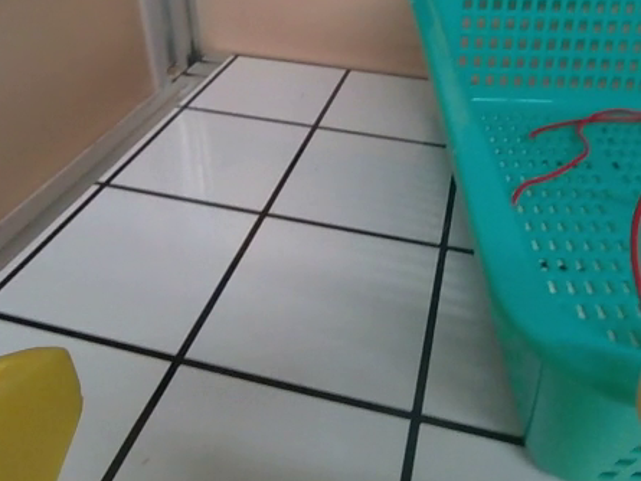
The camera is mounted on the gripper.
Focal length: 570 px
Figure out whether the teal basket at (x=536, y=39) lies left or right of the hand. The lateral correction needed for the teal basket is to the right.
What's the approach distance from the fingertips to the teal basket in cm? In the pointing direction, the distance still to close between the jaws and the teal basket is 34.5 cm.
